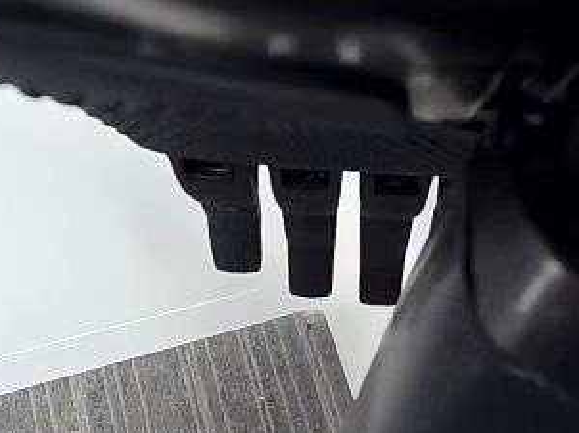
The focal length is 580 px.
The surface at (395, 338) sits 6.6cm from the camera.
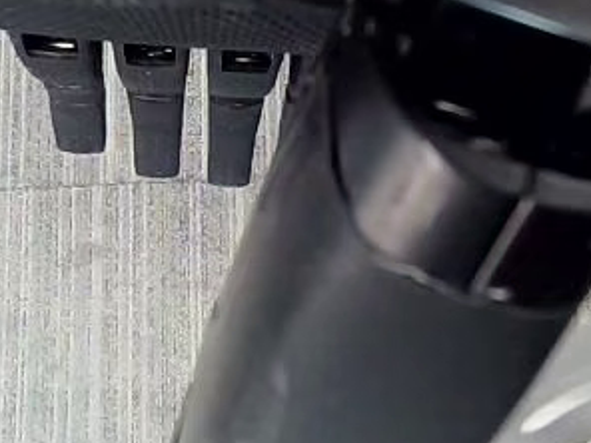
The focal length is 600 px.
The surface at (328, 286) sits 6.1cm from the camera.
